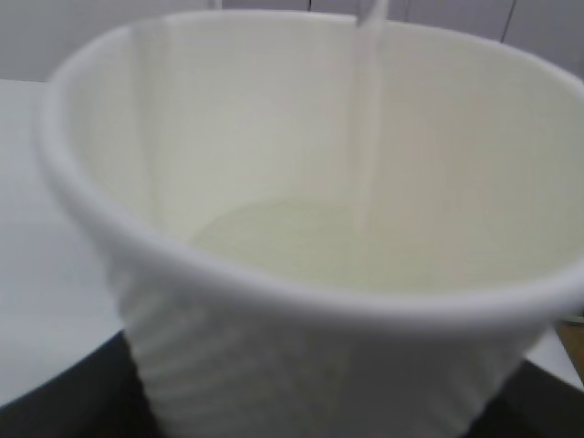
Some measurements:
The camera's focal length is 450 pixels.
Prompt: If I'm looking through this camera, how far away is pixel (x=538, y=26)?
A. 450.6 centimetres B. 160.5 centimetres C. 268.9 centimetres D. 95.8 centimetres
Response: D

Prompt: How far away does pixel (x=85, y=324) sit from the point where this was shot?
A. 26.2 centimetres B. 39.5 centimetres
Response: A

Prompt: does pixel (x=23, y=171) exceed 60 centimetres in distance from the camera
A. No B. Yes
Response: A

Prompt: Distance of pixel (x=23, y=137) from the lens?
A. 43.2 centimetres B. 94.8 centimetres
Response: A

